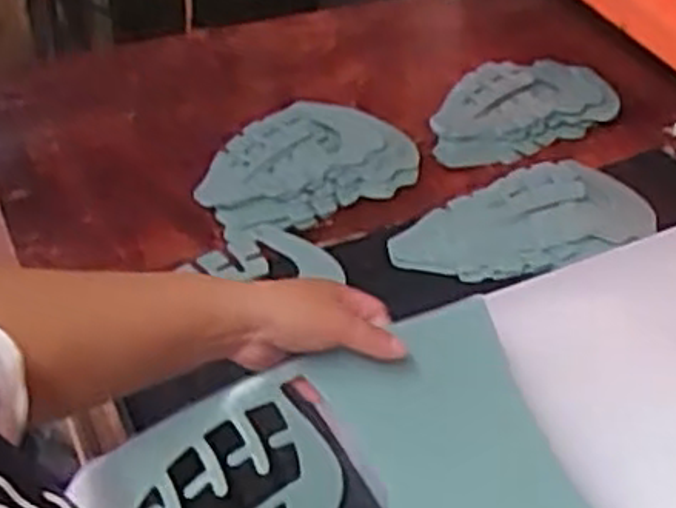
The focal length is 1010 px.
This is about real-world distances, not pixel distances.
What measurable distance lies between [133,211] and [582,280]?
0.401 m

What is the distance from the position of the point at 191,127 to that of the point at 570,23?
1.423 ft

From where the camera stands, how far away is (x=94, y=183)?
37.21 inches

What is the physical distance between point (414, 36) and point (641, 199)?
0.445 metres

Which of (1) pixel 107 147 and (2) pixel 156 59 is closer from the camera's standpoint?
(1) pixel 107 147

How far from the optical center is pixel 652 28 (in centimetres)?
104.2

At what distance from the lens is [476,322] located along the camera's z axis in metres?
0.676

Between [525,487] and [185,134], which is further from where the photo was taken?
[185,134]

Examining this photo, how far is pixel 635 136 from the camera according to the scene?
3.318 feet

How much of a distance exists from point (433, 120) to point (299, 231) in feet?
0.665

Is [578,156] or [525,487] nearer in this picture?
[525,487]

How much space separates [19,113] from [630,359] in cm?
65.0

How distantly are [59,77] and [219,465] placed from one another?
0.645 meters

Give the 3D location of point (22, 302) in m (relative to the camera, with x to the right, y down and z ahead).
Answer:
(-0.177, 0.027, 0.575)

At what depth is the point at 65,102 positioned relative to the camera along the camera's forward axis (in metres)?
1.101

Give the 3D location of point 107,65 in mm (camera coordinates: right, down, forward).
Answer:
(-248, -202, 1106)

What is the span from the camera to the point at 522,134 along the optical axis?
1011 millimetres

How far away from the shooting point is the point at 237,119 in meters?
1.036

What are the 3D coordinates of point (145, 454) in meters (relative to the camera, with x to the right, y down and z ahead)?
(-0.120, 0.125, 0.630)

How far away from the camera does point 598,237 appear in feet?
2.800

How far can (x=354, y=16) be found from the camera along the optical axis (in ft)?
4.139

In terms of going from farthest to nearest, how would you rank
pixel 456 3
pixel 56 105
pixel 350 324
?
pixel 456 3, pixel 56 105, pixel 350 324

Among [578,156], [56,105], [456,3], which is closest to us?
[578,156]
